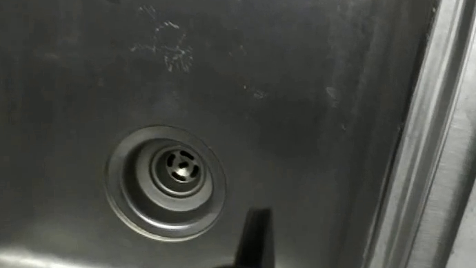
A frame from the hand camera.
The true width of the drain near x=166, y=182 is 11.5 centimeters.
